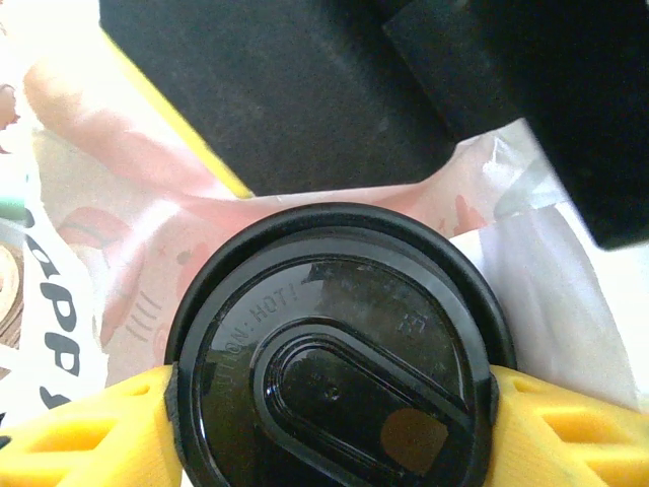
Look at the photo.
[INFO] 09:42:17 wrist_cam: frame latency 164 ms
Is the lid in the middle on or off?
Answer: The lid is on.
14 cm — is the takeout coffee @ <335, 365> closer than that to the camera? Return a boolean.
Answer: true
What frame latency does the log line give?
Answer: 164 ms
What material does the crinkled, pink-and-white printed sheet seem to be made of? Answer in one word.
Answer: Paper
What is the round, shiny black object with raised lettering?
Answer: It is a plastic lid for a hot drink cup.
